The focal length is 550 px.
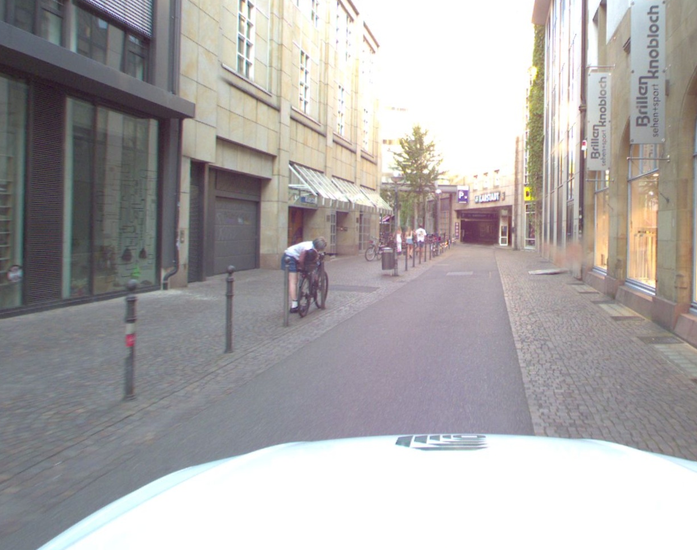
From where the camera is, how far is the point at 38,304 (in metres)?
9.99

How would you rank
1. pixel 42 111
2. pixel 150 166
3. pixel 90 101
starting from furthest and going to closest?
pixel 150 166 → pixel 90 101 → pixel 42 111

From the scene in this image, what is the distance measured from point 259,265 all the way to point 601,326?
1368 cm

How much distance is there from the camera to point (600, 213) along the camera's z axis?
14489mm

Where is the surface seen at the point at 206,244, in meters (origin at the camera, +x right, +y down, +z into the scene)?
(-3.63, -0.87, 15.39)

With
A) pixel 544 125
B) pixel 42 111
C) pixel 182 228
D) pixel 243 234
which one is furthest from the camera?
pixel 544 125

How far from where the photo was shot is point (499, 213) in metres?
48.8

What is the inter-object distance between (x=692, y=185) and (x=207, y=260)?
40.9 ft

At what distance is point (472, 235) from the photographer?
61658 mm

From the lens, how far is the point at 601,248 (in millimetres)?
14566

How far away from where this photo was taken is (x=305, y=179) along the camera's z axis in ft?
74.4

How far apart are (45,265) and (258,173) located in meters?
8.99

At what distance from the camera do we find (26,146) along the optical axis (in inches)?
376

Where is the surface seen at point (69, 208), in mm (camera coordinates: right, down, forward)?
(-5000, -1270, 10946)

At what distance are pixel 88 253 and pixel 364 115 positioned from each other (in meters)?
21.0

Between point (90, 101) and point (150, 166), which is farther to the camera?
point (150, 166)

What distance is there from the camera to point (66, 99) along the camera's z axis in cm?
1030

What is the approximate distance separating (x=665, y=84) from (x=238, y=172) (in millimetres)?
13074

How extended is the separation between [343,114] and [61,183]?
19128 mm

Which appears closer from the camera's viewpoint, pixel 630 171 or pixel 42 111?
pixel 42 111

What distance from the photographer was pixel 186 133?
13.8m

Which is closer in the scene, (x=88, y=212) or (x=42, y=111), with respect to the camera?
(x=42, y=111)

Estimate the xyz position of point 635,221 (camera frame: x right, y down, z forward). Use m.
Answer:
(6.05, -1.10, 10.74)
